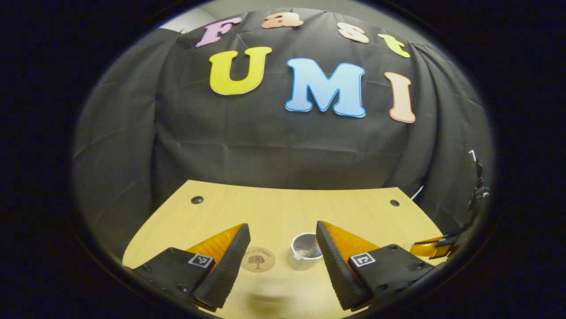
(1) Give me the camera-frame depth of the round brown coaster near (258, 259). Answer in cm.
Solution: 28.2 cm
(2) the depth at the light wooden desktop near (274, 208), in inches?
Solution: 19.2 in
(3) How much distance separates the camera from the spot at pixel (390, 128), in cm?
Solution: 52.6 cm
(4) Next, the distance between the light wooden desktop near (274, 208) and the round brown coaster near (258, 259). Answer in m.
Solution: 0.229 m
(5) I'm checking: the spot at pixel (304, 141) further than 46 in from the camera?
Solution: no
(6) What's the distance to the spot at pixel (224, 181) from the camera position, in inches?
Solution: 28.5 in
